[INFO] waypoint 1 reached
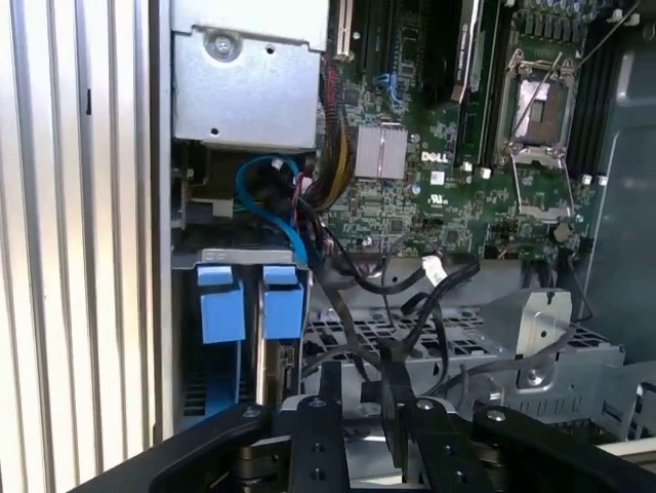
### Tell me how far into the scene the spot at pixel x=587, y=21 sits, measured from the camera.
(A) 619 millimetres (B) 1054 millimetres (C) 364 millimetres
(C) 364 millimetres

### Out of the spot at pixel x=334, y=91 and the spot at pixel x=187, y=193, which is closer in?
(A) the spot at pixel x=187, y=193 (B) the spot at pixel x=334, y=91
(A) the spot at pixel x=187, y=193

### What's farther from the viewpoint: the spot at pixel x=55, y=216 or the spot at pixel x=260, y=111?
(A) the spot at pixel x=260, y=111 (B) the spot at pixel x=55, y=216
(B) the spot at pixel x=55, y=216

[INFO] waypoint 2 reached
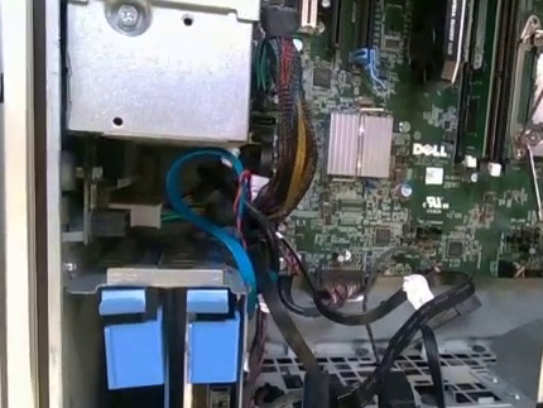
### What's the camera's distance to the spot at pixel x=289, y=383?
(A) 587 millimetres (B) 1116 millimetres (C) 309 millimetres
(C) 309 millimetres

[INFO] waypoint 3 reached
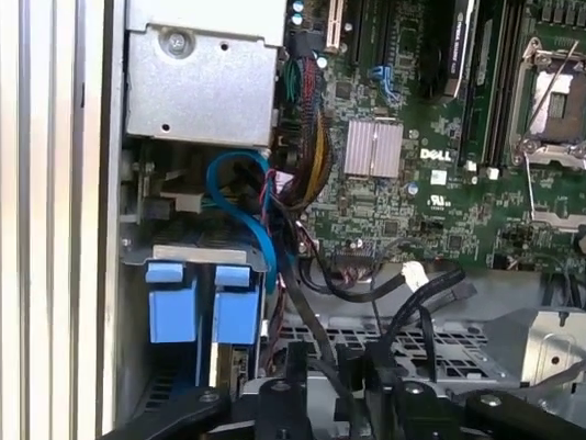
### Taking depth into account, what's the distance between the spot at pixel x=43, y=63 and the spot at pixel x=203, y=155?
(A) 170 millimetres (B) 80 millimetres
(A) 170 millimetres

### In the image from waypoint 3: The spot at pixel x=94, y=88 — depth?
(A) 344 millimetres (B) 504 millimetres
(A) 344 millimetres

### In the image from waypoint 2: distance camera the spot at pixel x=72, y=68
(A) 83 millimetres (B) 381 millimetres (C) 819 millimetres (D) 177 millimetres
(D) 177 millimetres

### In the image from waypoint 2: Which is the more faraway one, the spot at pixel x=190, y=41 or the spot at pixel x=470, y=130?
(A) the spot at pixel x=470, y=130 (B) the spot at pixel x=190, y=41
(A) the spot at pixel x=470, y=130

